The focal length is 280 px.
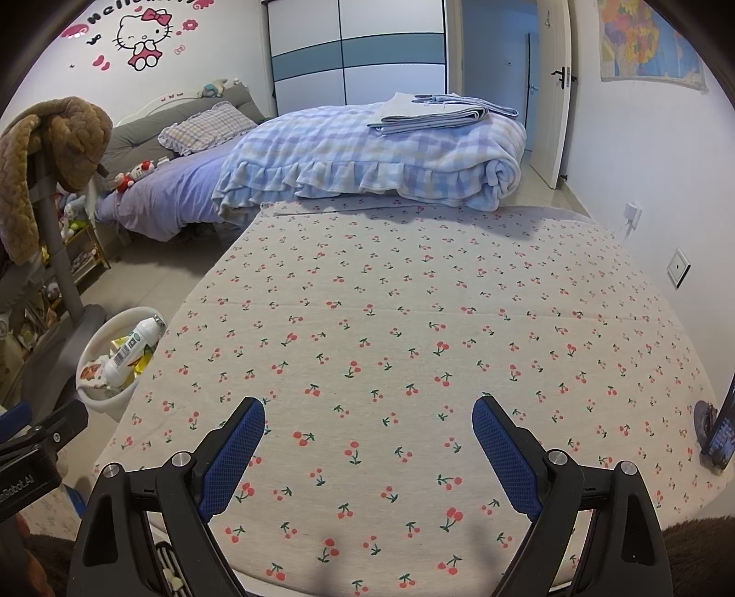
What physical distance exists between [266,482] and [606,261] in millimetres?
584

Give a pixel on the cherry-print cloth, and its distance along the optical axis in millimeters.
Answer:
(414, 322), 291 millimeters

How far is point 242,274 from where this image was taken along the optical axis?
36.9 cm

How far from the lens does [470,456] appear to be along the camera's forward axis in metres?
0.189

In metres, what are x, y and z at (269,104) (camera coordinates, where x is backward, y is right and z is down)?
(-2.042, -0.996, -2.167)

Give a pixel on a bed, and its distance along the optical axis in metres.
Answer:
(368,147), 0.431 metres

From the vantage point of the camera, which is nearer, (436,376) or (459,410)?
(459,410)

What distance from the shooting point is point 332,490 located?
0.176m

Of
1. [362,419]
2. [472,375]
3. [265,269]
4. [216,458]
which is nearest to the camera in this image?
[216,458]

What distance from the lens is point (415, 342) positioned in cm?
27.2

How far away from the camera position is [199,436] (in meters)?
0.203

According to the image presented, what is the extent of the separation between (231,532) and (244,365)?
0.520 feet

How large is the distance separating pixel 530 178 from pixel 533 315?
2.122 m

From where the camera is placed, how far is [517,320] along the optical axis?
28.5cm

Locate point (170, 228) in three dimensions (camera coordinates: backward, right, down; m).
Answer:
(-0.888, -0.805, -0.385)

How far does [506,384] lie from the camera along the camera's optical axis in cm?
23.1

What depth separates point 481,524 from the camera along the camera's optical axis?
5.89 inches

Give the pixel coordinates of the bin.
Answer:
[99, 340]

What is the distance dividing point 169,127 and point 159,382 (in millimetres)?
1873

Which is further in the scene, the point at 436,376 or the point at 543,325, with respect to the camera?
the point at 543,325
